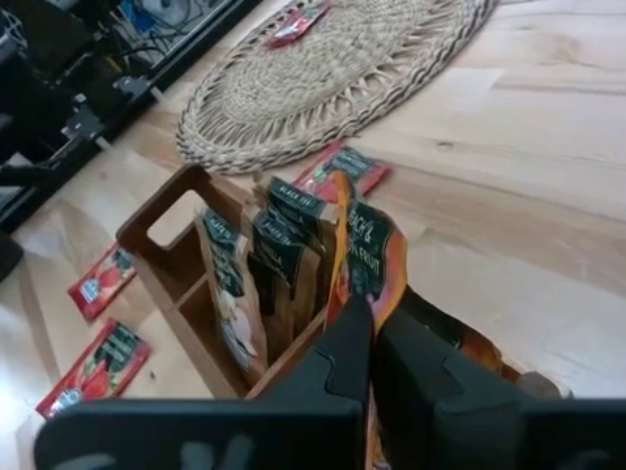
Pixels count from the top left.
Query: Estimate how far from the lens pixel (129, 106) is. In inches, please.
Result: 23.6 inches
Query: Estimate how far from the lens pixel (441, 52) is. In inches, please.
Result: 12.4 inches
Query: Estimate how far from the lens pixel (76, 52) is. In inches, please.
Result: 21.8 inches
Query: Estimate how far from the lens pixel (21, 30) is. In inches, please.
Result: 20.1 inches
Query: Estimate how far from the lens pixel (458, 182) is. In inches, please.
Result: 9.2 inches
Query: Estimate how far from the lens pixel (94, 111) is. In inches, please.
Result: 24.0 inches
